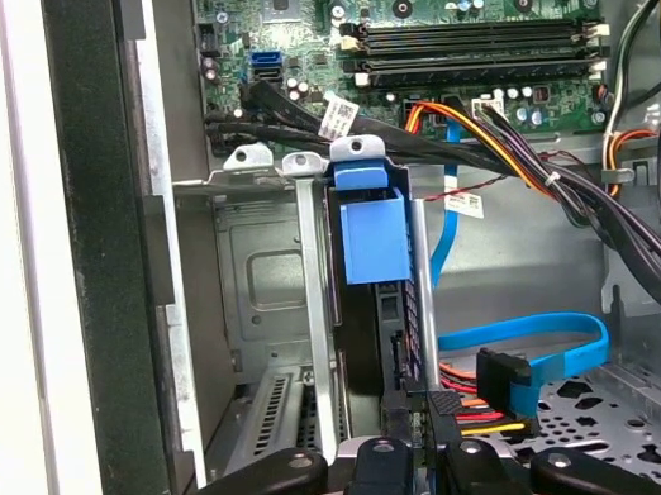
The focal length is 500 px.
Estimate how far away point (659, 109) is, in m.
0.328
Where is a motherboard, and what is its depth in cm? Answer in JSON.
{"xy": [384, 12], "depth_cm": 30.0}
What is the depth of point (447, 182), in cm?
26.3
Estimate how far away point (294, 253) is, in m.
0.314
